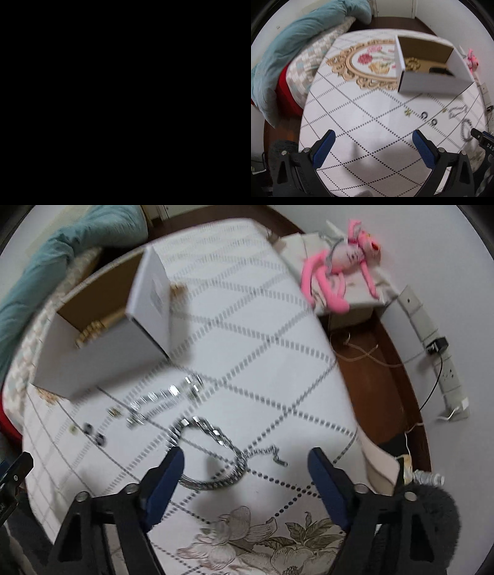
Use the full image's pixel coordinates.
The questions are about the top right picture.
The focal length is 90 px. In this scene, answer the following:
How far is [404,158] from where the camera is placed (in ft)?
0.472

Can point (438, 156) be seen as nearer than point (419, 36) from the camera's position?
Yes

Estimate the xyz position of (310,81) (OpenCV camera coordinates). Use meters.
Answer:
(-0.217, -0.074, 0.264)

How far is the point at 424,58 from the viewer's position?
0.218m

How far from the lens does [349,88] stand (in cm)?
21.1

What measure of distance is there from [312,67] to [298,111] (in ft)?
0.736

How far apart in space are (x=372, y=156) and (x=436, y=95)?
19.1 cm

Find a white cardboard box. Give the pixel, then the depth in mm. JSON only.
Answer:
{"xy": [433, 82], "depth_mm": 142}

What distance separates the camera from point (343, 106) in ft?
0.640

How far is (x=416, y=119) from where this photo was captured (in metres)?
0.169

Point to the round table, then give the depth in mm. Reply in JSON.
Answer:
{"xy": [366, 136], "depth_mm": 167}

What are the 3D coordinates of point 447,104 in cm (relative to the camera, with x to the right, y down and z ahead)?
(17.4, 0.4, 17.0)

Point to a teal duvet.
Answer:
(296,39)

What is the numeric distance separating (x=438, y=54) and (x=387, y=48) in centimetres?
15.7

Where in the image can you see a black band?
(441,71)

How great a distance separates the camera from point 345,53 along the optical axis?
0.870 feet

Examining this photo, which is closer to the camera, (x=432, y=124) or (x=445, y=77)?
(x=445, y=77)

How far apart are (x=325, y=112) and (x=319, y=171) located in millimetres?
144

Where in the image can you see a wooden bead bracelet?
(412,64)

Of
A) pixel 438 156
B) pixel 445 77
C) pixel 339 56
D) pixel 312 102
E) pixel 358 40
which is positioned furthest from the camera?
pixel 358 40

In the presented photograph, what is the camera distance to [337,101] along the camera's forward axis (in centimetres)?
20.1

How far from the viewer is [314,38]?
1.020 feet
